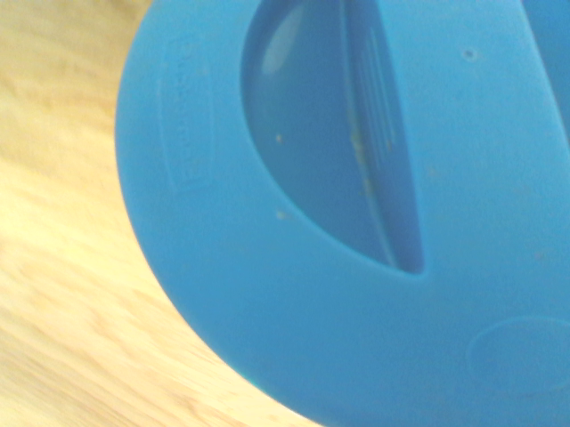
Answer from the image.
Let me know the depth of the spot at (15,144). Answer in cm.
43.8 cm.
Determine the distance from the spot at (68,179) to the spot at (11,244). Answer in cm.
6.4 cm.
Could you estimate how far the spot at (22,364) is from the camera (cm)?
38.8 cm.
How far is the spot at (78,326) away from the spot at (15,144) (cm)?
15.9 cm.
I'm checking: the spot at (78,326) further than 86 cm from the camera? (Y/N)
N.
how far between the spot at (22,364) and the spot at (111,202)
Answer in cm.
13.2 cm.
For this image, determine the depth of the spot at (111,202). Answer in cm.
42.4 cm.
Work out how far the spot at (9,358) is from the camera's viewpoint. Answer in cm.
38.9 cm.
